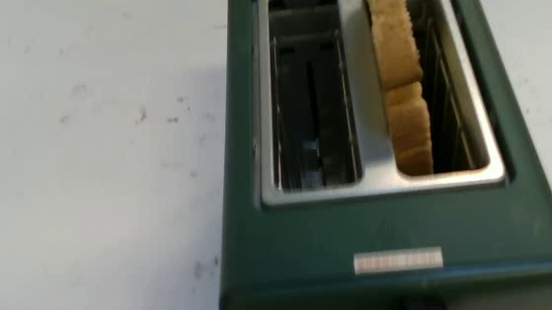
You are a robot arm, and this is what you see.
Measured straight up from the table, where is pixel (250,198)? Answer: 16.4 cm
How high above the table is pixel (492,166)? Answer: 16.4 cm
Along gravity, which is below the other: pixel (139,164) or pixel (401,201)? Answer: pixel (139,164)
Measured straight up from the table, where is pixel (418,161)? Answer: 15.1 cm
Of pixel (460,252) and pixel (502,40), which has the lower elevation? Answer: pixel (502,40)
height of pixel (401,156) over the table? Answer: 15.6 cm
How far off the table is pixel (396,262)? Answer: 16.3 cm
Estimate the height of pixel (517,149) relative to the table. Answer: 16.3 cm
